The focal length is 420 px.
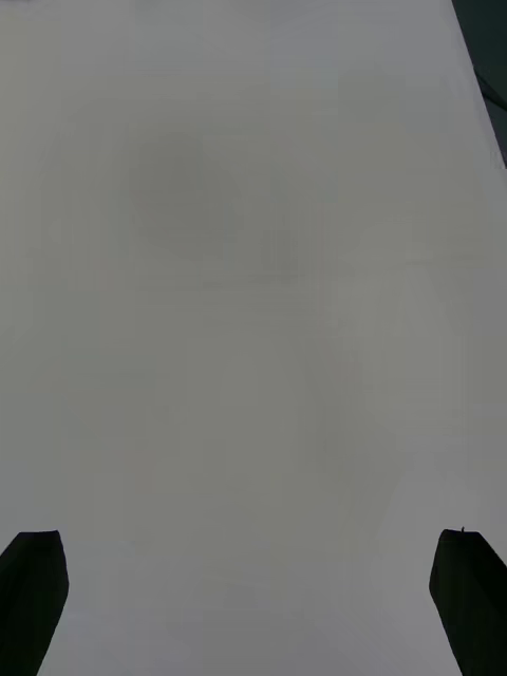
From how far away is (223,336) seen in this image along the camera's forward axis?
285mm

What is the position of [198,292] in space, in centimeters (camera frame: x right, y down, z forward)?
(-3.8, -3.3, 29.5)

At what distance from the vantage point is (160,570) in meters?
0.24

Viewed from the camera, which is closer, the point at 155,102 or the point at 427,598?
the point at 427,598

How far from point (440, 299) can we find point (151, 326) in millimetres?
202

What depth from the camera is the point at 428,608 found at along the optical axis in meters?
0.23

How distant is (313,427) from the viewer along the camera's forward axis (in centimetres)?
26.6

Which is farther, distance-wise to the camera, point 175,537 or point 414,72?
point 414,72

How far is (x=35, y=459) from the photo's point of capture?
26.6cm

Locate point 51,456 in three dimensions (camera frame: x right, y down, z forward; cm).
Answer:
(-12.9, 7.7, 26.6)

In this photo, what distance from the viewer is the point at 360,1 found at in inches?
14.64

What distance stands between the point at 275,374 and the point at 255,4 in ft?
1.13

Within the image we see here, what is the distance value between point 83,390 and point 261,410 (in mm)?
120

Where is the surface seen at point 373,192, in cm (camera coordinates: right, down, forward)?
(9.3, -11.1, 31.4)

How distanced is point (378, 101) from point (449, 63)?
0.243ft

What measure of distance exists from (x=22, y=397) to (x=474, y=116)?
1.323 feet

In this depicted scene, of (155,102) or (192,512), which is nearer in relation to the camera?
(192,512)

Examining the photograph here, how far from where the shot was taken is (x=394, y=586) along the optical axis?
0.24m

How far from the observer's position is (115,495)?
258 millimetres

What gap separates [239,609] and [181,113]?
1.193 ft

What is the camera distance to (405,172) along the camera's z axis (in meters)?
0.32
